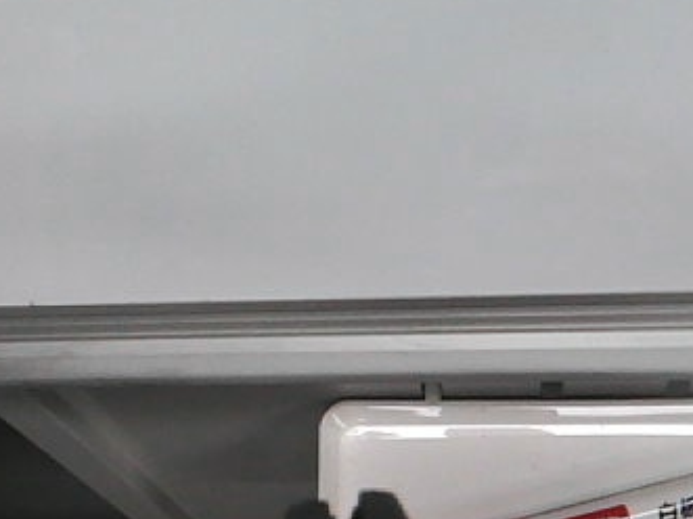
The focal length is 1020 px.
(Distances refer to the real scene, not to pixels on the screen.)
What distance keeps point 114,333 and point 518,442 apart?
0.569 feet

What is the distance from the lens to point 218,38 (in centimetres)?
19.1

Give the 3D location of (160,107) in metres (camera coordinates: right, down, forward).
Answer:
(-0.036, -0.029, 0.198)

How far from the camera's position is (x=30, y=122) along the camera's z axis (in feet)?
0.67

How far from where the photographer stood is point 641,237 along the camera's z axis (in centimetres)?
19.9

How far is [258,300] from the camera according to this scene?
21.6 cm

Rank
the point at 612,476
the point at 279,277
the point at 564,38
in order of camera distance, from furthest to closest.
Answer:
the point at 612,476 → the point at 279,277 → the point at 564,38

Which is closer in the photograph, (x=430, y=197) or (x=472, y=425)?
(x=430, y=197)

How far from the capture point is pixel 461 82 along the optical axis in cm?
18.9

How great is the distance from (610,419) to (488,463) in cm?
4.4

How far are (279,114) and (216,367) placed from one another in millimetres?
60

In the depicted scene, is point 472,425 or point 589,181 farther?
point 472,425

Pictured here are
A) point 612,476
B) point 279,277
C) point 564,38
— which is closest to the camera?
point 564,38

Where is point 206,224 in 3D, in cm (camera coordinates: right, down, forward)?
(-2.9, -0.7, 20.9)

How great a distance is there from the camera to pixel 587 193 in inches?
7.72

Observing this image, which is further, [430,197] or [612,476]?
[612,476]

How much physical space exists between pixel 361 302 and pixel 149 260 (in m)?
0.04

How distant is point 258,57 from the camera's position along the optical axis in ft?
0.63

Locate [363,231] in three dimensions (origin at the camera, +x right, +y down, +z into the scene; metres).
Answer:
(0.003, -0.006, 0.205)

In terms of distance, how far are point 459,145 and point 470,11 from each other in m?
0.03

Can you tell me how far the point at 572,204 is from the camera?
0.20 m

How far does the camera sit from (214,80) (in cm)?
19.4

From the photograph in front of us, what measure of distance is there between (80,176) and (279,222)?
41 mm
